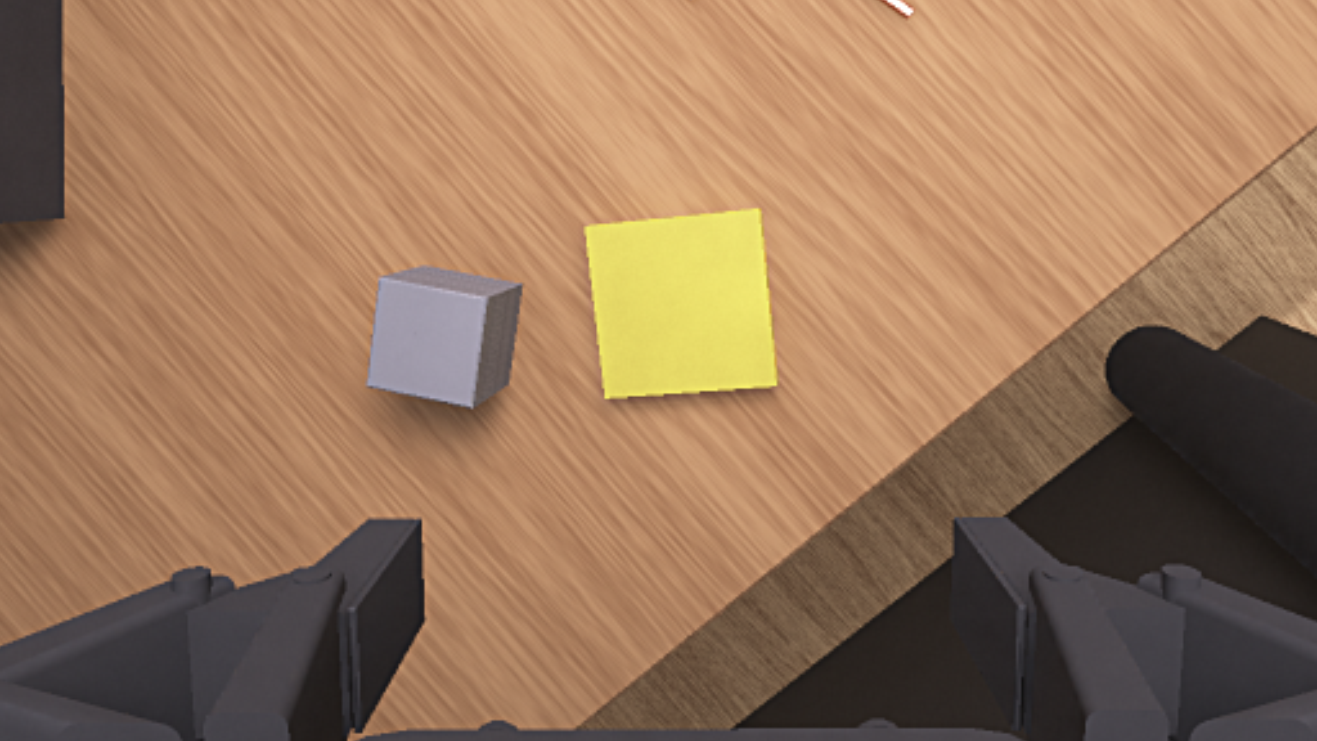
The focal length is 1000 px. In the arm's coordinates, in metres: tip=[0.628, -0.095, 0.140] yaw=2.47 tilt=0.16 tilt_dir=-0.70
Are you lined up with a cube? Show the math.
Cube: at (443, 335)
Spot straight below the gripper: (784, 321)
Error right in the image ≈ -0.122 m
Error up in the image ≈ -0.001 m
Image right, in the arm's axes = (cos(yaw), sin(yaw)) = (cos(2.47), sin(2.47)) = (-0.783, 0.622)
Image up, in the arm's axes = (-sin(yaw), cos(yaw)) = (-0.622, -0.783)
Move = error right · image right + error up · image up = -0.122 · (-0.783, 0.622) + (-0.001) · (-0.622, -0.783) = (0.096, -0.075) m
New position = tip + move = (0.628, -0.095) + (0.096, -0.075) = (0.724, -0.170) m
Length of the move = √(0.096² + (-0.075)²) = 0.122 m
Lined up (within 0.02 m)? 0.122 ≥ 0.02, so no
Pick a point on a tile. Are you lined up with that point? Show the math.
Tile: at (682, 304)
Spot straight below the gripper: (784, 321)
Error right in the image ≈ -0.038 m
Error up in the image ≈ 0.007 m
Image right, in the arm's axes = (cos(yaw), sin(yaw)) = (cos(2.47), sin(2.47)) = (-0.783, 0.622)
Image up, in the arm's axes = (-sin(yaw), cos(yaw)) = (-0.622, -0.783)
Move = error right · image right + error up · image up = -0.038 · (-0.783, 0.622) + 0.007 · (-0.622, -0.783) = (0.025, -0.029) m
New position = tip + move = (0.628, -0.095) + (0.025, -0.029) = (0.653, -0.124) m
Length of the move = √(0.025² + (-0.029)²) = 0.038 m
Lined up (within 0.02 m)? 0.038 ≥ 0.02, so no
